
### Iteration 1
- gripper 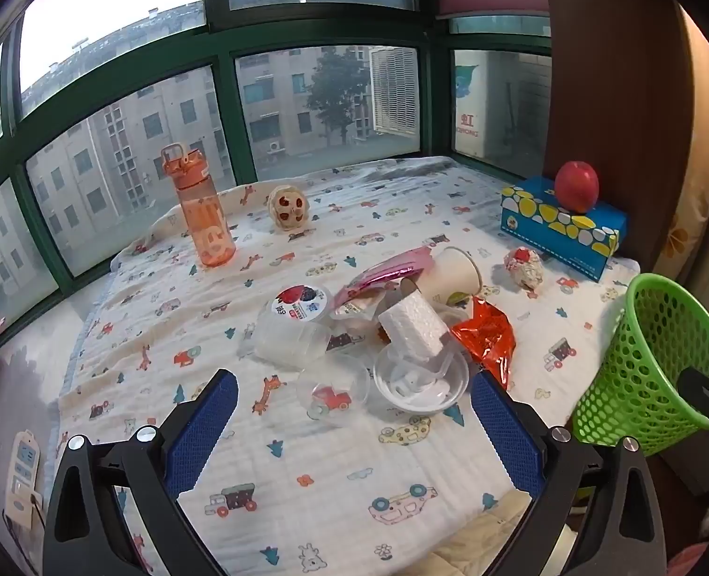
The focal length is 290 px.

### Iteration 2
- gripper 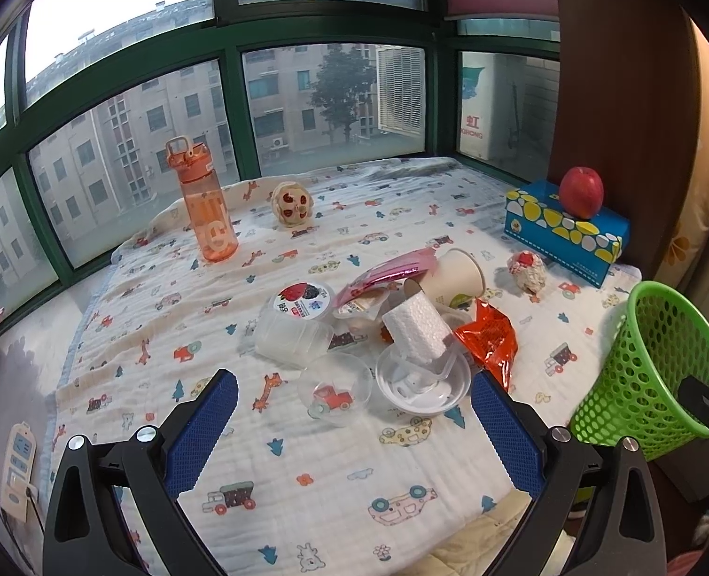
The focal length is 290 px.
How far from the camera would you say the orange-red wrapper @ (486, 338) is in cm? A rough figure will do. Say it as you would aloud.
Twenty-seven centimetres.

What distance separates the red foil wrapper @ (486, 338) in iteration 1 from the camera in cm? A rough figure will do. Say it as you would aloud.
Twenty-seven centimetres.

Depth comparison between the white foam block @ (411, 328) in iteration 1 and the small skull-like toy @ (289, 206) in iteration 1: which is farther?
The small skull-like toy.

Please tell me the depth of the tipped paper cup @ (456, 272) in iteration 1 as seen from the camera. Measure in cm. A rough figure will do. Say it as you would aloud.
Thirty-three centimetres.

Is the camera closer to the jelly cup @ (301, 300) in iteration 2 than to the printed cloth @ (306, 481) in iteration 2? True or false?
False.

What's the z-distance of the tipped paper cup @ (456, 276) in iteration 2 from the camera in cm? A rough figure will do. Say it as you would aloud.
Thirty-three centimetres.

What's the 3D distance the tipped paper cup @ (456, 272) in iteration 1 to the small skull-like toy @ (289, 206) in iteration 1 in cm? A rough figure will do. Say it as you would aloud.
Thirty-four centimetres.

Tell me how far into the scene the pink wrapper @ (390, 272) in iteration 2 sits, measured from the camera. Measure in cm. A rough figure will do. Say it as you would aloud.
Thirty-three centimetres.

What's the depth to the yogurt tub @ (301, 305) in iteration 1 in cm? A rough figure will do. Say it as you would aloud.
Thirty-seven centimetres.

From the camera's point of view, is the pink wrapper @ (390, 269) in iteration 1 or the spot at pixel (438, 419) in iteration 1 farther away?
The pink wrapper @ (390, 269) in iteration 1.

